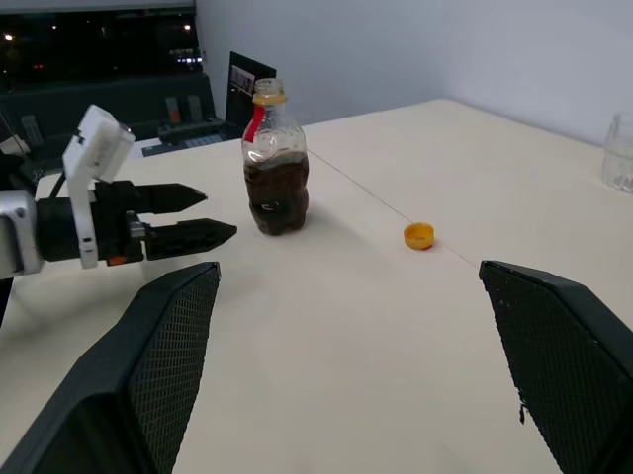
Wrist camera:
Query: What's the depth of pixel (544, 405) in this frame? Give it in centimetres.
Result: Around 7 cm.
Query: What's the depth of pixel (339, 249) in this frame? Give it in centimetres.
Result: Around 41 cm.
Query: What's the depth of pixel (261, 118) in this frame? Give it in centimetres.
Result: Around 38 cm.
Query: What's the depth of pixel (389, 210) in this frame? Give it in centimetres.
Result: Around 48 cm.
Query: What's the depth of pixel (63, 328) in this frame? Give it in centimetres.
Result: Around 32 cm.
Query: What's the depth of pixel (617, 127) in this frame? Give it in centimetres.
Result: Around 52 cm.
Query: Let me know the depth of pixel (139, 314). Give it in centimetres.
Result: Around 7 cm.
